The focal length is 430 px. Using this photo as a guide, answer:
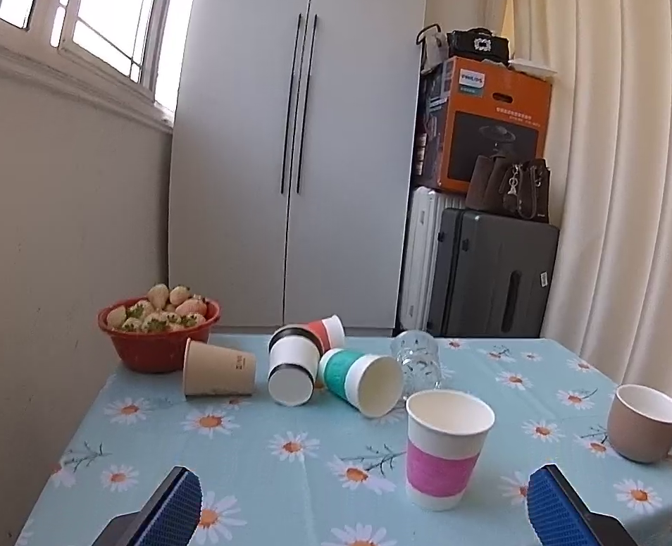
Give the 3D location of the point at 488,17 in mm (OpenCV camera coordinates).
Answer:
(691, -1277, 1767)

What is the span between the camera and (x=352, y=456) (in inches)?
16.09

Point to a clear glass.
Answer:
[419,361]

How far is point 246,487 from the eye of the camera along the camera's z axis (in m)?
0.349

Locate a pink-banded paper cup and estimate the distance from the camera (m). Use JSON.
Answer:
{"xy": [445, 449], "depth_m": 0.308}

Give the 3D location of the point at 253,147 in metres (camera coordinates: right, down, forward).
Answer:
(-0.333, -0.517, 1.708)

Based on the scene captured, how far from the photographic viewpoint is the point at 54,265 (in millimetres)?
820

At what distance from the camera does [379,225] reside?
1848mm

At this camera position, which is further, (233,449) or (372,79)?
(372,79)

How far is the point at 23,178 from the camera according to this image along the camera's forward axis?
66.0 centimetres

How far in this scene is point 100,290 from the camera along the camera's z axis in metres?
1.093

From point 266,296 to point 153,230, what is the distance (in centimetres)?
55.7

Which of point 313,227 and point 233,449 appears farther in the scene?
point 313,227

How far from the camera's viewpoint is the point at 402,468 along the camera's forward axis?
1.286 ft

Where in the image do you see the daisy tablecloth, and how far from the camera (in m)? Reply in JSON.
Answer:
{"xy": [294, 516], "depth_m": 0.316}

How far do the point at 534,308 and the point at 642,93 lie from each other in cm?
86.1

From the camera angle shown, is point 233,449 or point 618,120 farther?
point 618,120

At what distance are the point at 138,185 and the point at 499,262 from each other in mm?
1255

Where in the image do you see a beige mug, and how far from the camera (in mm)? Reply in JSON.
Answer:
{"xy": [646, 423], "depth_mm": 370}

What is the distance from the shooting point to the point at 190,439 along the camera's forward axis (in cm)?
41.3

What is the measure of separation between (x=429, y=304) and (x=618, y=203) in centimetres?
82.7
